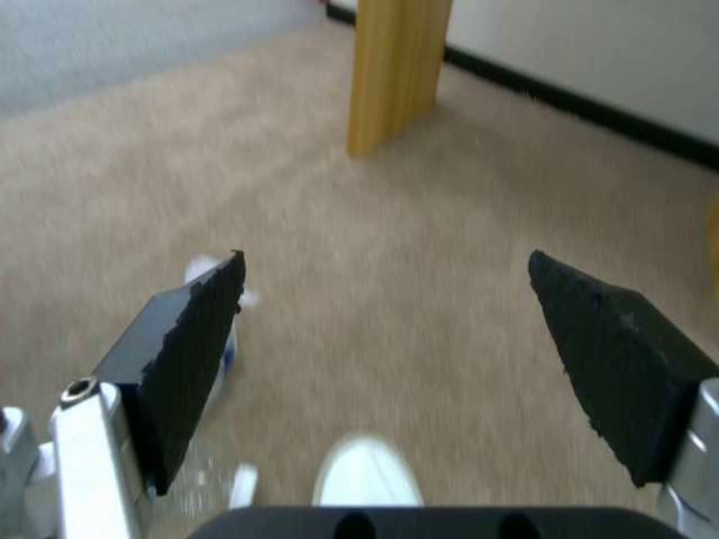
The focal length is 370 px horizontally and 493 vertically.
Out of the surface at column 357, row 105 and the surface at column 201, row 483, which one is the farther away?
the surface at column 357, row 105
How much distance separates the camera from the surface at column 210, row 459?
roughly 0.380 m
Distance from camera to the surface at column 233, row 383: does it exceed 0.71 m? (Y/N)
N
